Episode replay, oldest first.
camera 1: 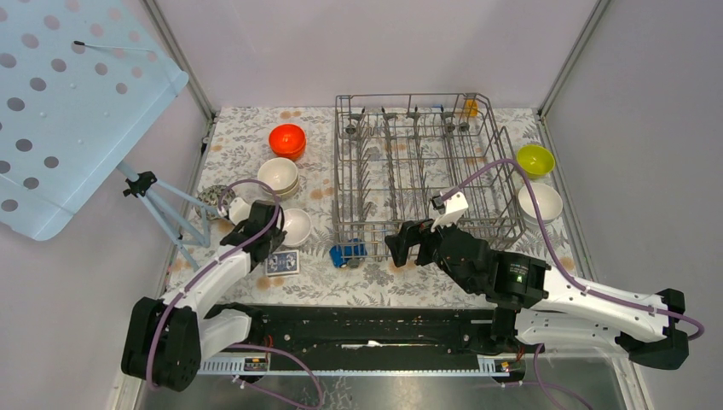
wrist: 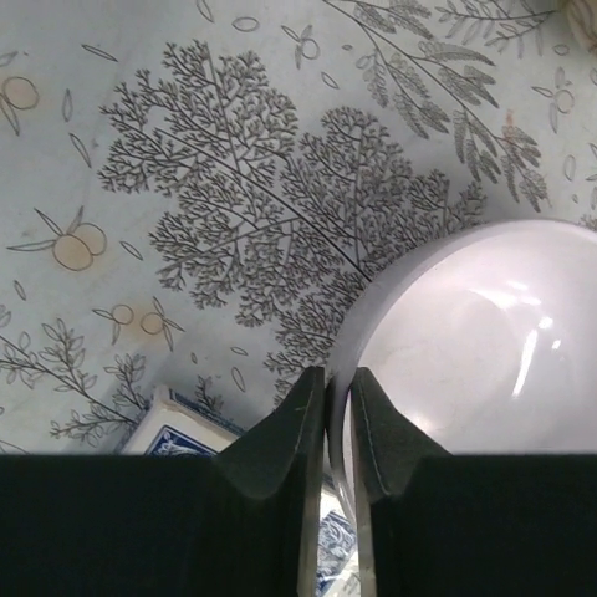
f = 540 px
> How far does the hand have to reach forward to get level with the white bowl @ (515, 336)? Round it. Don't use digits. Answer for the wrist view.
three centimetres
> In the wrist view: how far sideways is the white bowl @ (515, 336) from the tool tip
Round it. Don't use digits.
six centimetres to the right
